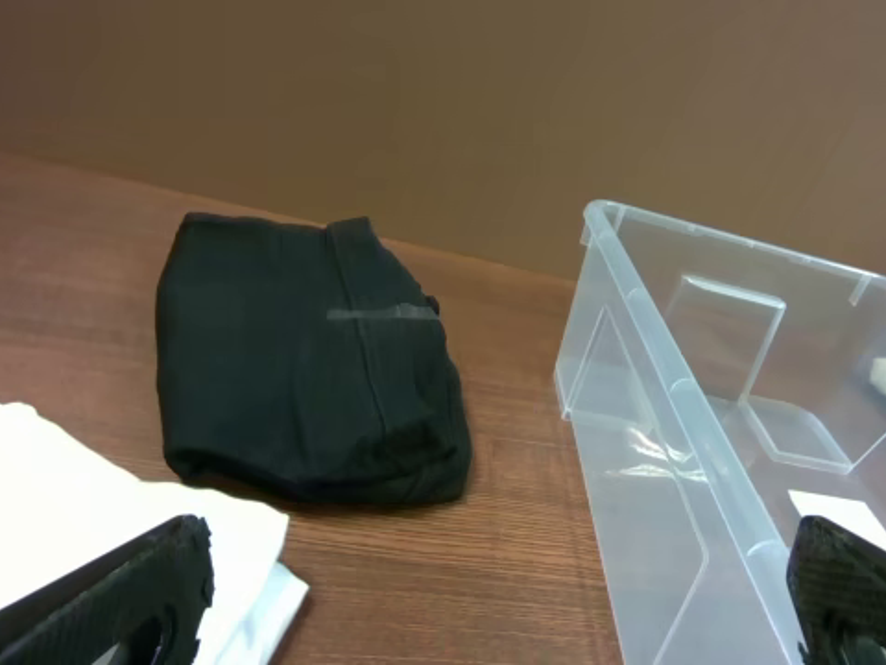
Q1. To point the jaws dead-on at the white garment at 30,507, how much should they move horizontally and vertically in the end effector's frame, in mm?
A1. 181 mm to the left and 87 mm down

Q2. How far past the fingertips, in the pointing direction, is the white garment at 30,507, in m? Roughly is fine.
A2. approx. 0.10 m

